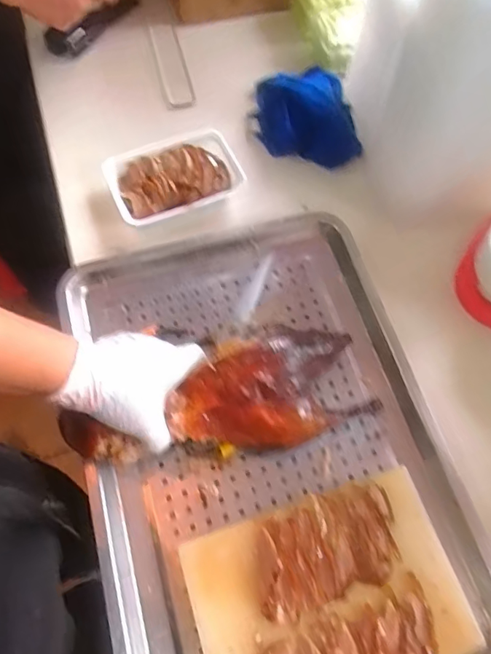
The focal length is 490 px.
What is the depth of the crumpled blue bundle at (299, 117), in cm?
67.6
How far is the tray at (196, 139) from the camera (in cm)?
64.7
